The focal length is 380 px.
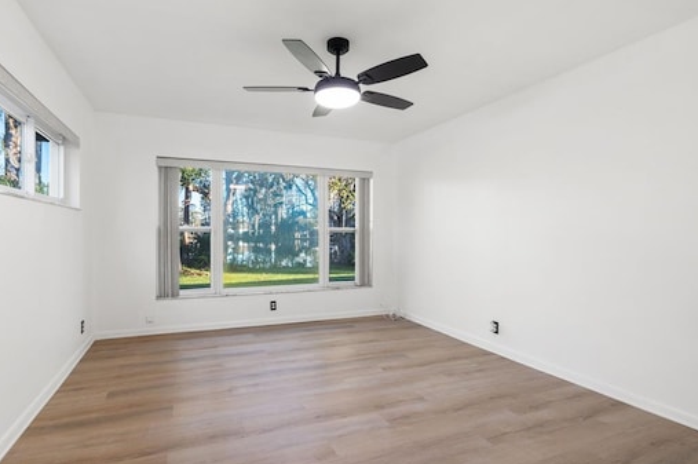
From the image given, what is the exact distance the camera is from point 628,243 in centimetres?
277

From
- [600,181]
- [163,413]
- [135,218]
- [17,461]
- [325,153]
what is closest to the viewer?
[17,461]

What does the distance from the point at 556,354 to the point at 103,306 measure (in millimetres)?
4542

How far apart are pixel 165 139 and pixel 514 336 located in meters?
4.29

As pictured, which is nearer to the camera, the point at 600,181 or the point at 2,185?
the point at 2,185

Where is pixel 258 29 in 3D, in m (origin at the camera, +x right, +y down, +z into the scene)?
(-0.59, -1.31, 2.46)

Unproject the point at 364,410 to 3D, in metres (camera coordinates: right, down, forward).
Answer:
(0.10, 1.21, 2.55)

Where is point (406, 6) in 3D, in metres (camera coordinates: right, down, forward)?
(0.33, -1.31, 2.23)

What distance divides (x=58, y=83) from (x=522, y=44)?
11.3 ft

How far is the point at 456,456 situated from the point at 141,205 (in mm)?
3989

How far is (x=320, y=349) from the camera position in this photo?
387 centimetres

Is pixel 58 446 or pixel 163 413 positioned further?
pixel 163 413

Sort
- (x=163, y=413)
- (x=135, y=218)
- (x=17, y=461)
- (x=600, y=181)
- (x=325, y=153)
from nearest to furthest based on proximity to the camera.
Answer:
(x=17, y=461)
(x=163, y=413)
(x=600, y=181)
(x=135, y=218)
(x=325, y=153)

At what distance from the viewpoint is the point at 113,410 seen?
2472 millimetres

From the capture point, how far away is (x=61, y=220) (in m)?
2.97

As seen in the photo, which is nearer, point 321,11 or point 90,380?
point 321,11

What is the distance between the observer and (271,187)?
16.8ft

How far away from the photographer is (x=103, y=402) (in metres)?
2.59

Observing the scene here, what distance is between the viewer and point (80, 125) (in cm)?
346

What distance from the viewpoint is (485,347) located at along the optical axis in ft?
12.9

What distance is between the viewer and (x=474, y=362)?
3544mm

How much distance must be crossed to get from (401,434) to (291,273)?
3256mm

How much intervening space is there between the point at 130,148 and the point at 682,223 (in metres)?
4.99
